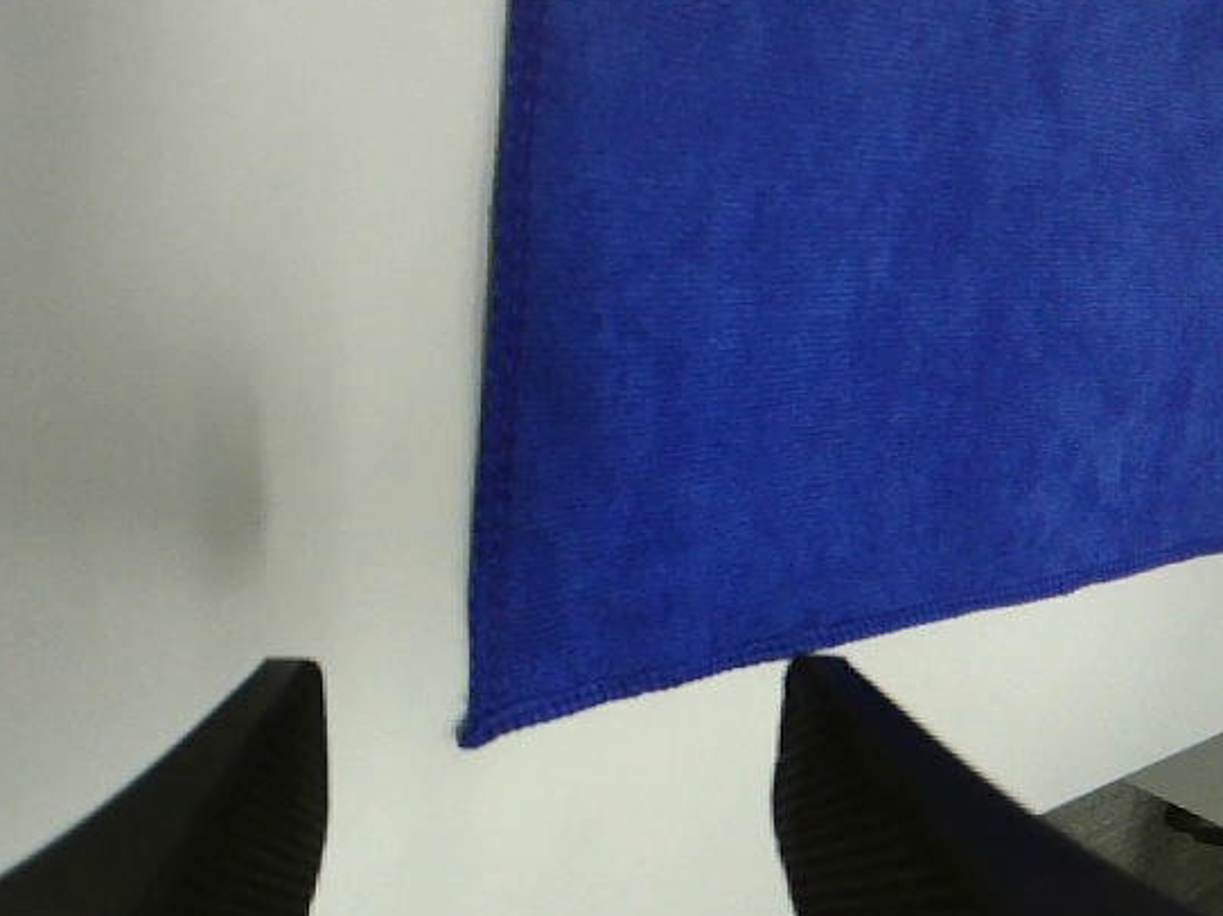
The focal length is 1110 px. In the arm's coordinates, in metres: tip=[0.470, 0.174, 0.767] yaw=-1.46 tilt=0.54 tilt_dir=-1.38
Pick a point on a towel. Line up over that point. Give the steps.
Towel: pixel (883, 326)
Going straight down, the gripper lands at: (396, 594)
Error right in the picture: about 0.097 m
Error up in the picture: about 0.027 m
Picture right, in the arm's axes = (cos(yaw), sin(yaw)) = (cos(-1.46), sin(-1.46)) = (0.111, -0.994)
Picture up, in the arm's axes = (-sin(yaw), cos(yaw)) = (0.994, 0.111)
Move = error right * picture right + error up * picture up = 0.097 * (0.111, -0.994) + 0.027 * (0.994, 0.111) = (0.038, -0.093) m
Target = tip + move = (0.470, 0.174) + (0.038, -0.093) = (0.508, 0.081) m
Length of the move = sqrt(0.038^2 + (-0.093)^2) = 0.100 m
Lined up before moving (within 0.02 m)? 0.100 >= 0.02, so no
